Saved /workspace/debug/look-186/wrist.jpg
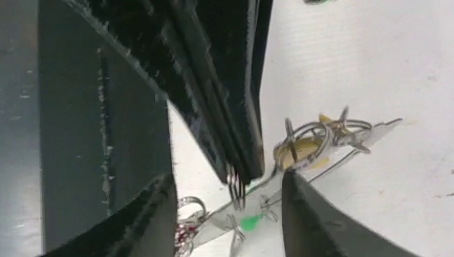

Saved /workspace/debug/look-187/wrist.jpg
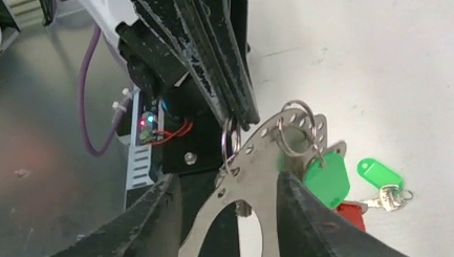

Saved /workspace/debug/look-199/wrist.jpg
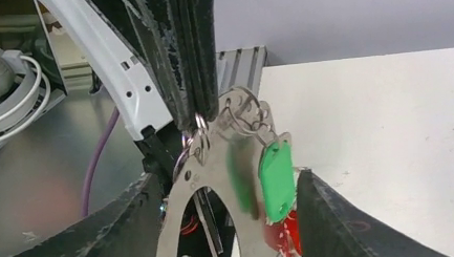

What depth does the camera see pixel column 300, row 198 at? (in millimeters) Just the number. 134
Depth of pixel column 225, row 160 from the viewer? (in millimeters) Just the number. 176
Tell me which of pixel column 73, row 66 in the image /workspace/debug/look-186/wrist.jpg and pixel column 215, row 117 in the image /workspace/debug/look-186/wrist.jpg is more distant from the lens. pixel column 73, row 66 in the image /workspace/debug/look-186/wrist.jpg
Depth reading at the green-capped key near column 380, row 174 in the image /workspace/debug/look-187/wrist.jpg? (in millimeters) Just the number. 433
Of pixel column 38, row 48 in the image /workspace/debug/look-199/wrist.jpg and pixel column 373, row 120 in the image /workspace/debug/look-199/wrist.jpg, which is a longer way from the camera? pixel column 38, row 48 in the image /workspace/debug/look-199/wrist.jpg
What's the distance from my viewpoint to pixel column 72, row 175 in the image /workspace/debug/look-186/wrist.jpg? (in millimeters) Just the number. 417
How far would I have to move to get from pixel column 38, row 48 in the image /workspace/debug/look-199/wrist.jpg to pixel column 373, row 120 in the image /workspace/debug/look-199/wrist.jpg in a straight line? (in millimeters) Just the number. 582
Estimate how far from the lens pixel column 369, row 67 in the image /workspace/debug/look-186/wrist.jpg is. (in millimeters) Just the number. 381
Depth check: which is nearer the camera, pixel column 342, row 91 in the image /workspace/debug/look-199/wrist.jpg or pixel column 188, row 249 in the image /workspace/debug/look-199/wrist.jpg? pixel column 188, row 249 in the image /workspace/debug/look-199/wrist.jpg
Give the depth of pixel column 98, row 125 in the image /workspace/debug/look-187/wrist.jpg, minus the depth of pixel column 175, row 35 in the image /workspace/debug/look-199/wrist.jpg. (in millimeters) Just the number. 451
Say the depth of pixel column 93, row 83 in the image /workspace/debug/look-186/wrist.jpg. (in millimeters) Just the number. 427
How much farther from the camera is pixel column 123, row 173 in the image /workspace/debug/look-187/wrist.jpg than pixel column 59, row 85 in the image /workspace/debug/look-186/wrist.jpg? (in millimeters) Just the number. 102
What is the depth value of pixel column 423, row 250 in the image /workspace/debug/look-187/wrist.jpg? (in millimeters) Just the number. 388
